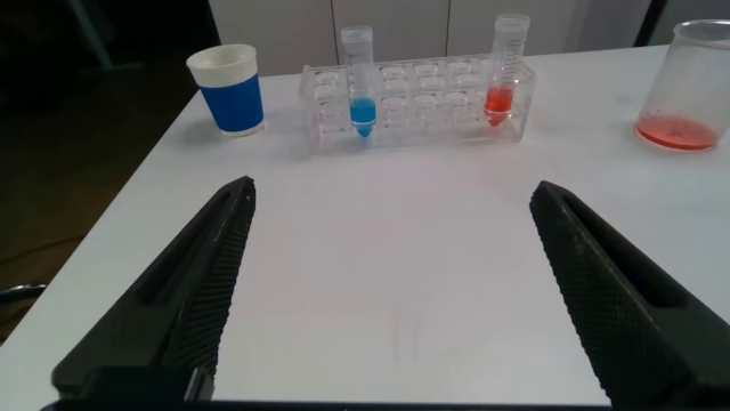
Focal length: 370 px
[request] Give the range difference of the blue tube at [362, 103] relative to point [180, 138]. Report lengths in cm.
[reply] -7.7 cm
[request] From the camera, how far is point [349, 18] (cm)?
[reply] 127.2 cm
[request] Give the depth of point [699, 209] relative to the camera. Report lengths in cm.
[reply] 31.0 cm
